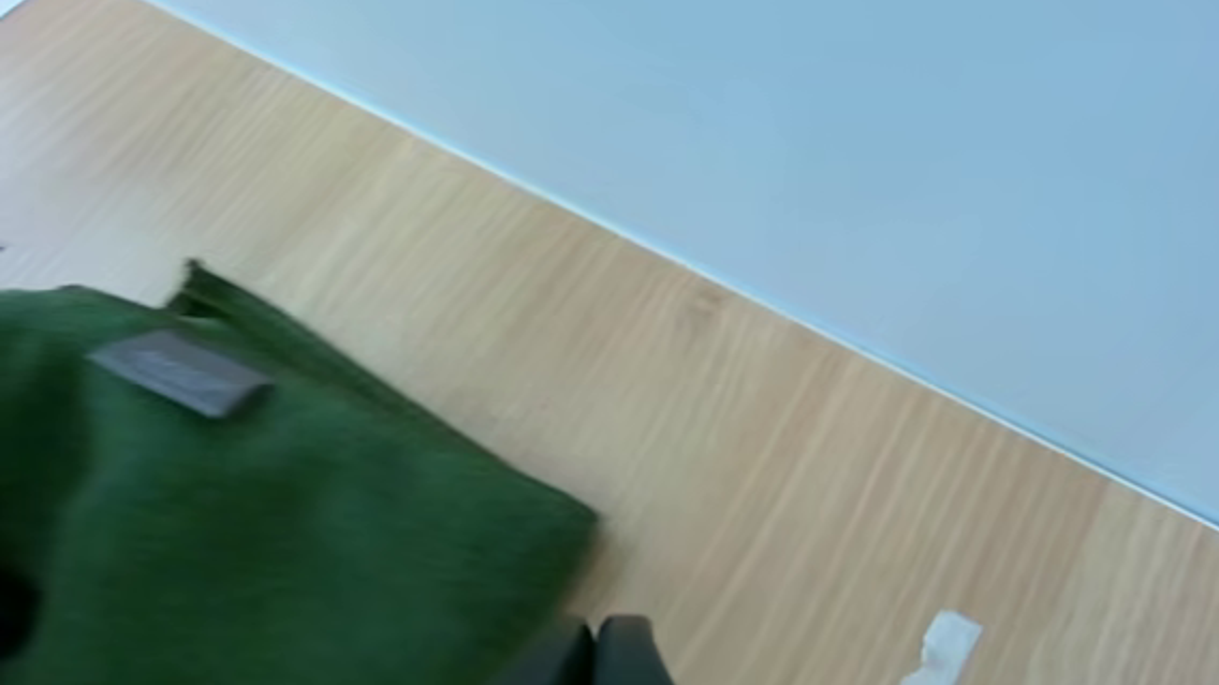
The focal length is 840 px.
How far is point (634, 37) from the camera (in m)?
0.28
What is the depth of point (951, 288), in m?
0.25
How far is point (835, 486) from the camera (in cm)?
23.9
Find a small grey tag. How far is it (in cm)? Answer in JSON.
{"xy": [164, 363], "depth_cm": 25.0}
